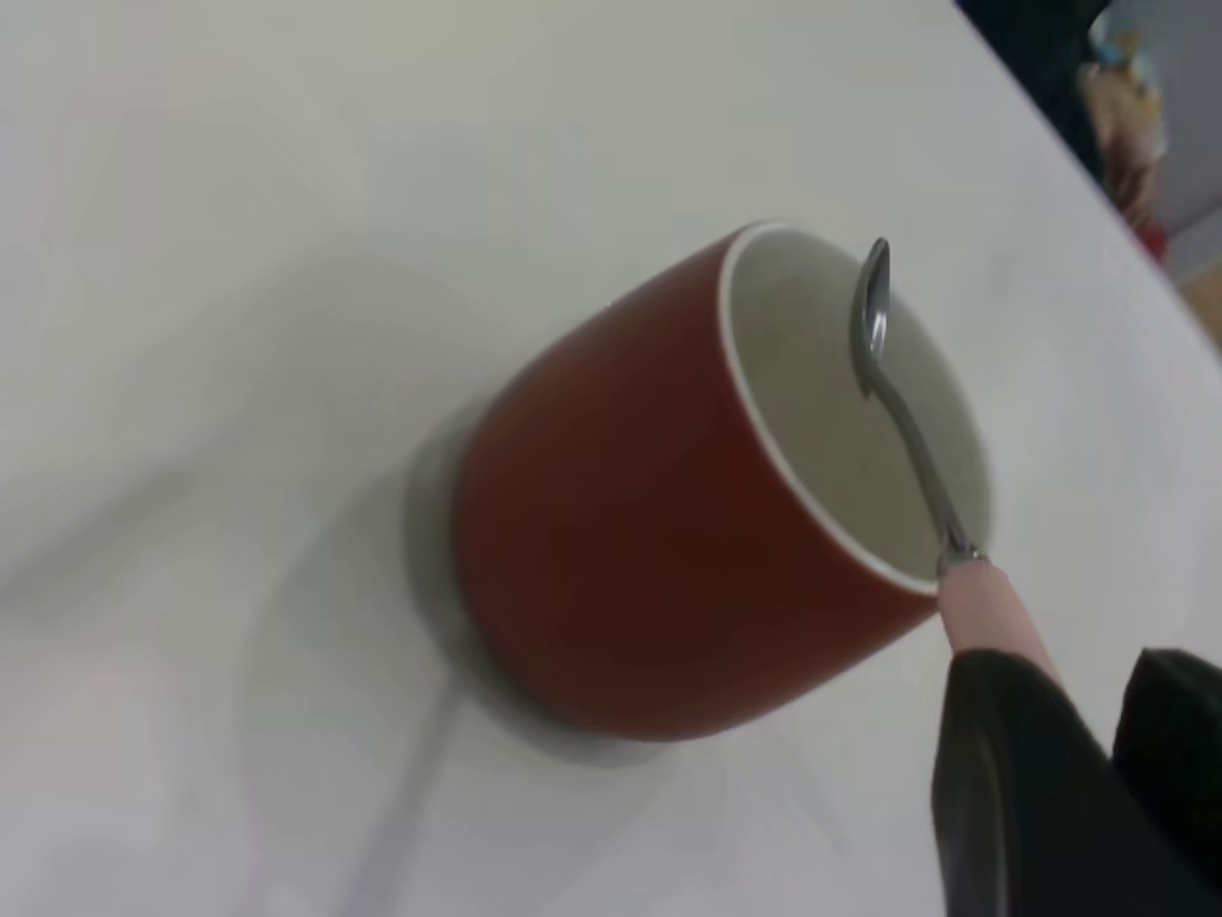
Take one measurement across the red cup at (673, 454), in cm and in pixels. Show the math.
True size ≈ 8.7 cm
Edge pixels: (595, 318), (808, 689)
Apparent size = √((808 - 595)² + (689 - 318)²) = 428 px
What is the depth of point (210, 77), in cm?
28.1
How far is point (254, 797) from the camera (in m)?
0.208
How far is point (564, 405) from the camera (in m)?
0.230
